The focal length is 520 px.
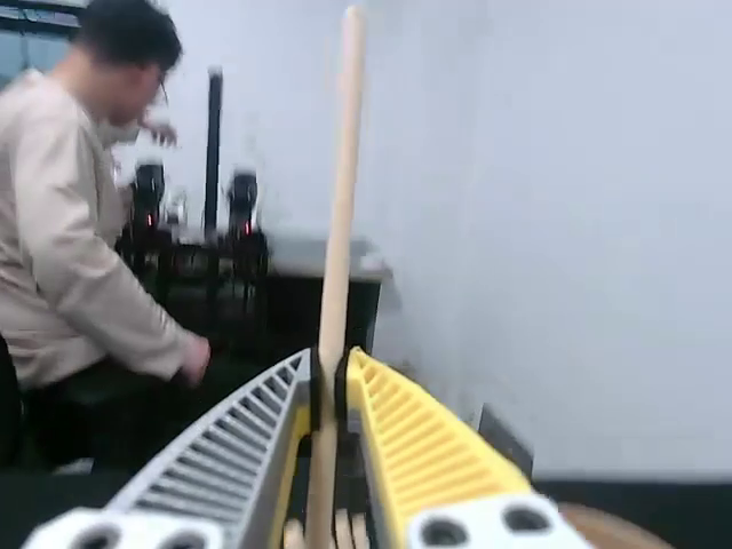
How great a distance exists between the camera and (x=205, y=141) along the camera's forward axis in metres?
2.271

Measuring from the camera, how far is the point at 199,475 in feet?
0.273

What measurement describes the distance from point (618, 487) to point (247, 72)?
2152 millimetres

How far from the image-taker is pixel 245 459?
8.9 cm

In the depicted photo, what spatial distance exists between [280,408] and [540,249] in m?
1.506

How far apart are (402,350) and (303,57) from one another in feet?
4.421

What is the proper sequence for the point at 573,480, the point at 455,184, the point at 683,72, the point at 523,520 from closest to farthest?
the point at 523,520, the point at 573,480, the point at 683,72, the point at 455,184

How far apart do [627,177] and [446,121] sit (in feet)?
3.051

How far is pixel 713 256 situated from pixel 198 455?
1.180m

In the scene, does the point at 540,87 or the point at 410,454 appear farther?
the point at 540,87

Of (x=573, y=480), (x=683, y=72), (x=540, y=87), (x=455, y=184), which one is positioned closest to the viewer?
(x=573, y=480)

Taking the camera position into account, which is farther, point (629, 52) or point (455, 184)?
point (455, 184)

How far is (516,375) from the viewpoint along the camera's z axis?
157.8 cm

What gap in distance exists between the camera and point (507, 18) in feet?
5.652

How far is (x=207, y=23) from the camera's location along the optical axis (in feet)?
7.336

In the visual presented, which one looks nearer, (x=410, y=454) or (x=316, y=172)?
(x=410, y=454)

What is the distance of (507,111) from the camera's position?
170.1cm

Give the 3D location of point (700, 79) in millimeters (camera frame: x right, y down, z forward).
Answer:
(711, -385, 1063)

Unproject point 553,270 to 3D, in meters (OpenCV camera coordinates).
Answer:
(0.554, 0.007, 1.447)

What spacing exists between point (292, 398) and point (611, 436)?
1322mm

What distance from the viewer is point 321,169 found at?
2.311m

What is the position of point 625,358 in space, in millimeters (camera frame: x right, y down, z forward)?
(621, 208, 1195)

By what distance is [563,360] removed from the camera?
138.5cm
